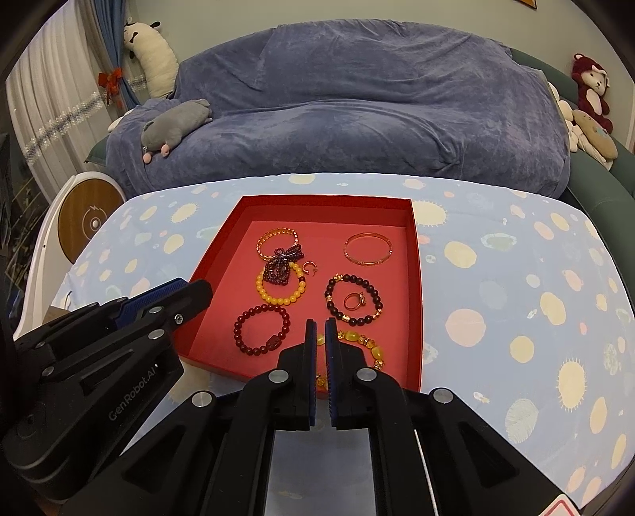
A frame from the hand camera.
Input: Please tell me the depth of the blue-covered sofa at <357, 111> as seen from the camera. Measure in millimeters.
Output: 813
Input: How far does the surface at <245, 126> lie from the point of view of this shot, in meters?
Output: 0.904
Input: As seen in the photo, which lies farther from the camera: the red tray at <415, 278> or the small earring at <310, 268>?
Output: small earring
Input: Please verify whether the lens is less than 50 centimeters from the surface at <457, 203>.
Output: Yes
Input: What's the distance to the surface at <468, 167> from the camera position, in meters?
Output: 0.711
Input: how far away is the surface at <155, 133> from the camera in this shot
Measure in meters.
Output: 0.841
